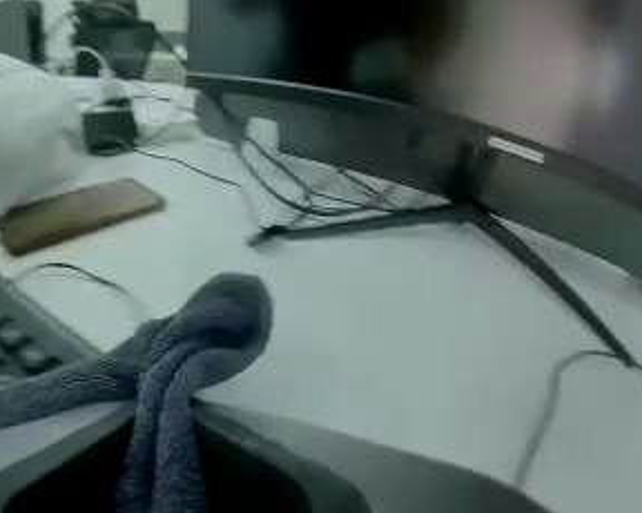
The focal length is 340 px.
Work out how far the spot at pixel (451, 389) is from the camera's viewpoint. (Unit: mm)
206
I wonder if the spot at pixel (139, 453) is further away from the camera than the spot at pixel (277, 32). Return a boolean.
False
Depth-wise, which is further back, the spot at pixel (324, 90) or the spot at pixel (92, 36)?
spot at pixel (92, 36)
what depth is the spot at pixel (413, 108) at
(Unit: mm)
280
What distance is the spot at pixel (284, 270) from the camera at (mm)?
255
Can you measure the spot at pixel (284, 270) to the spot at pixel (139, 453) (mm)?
181
